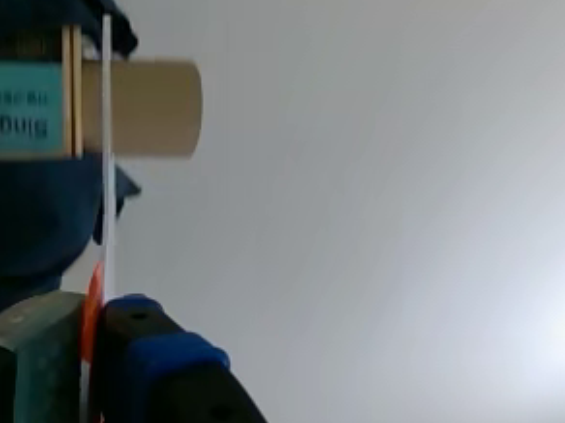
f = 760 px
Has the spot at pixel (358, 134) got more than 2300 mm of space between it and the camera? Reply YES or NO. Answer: NO
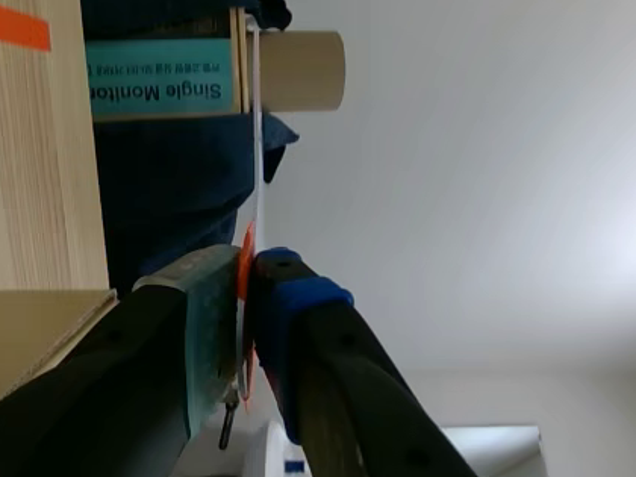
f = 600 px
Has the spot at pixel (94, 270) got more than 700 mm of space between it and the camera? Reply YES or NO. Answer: NO
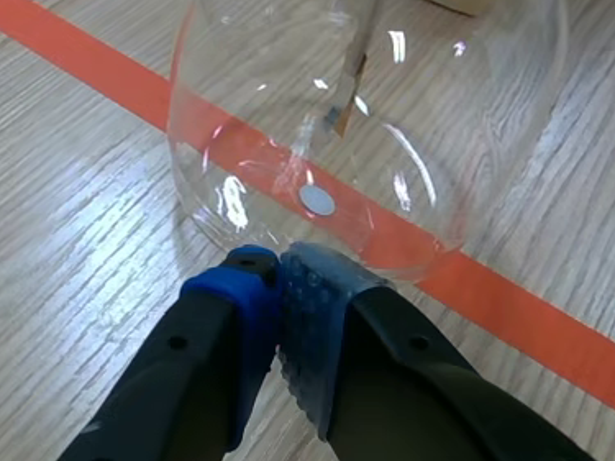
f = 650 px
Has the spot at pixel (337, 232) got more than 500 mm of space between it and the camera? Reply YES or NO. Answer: NO
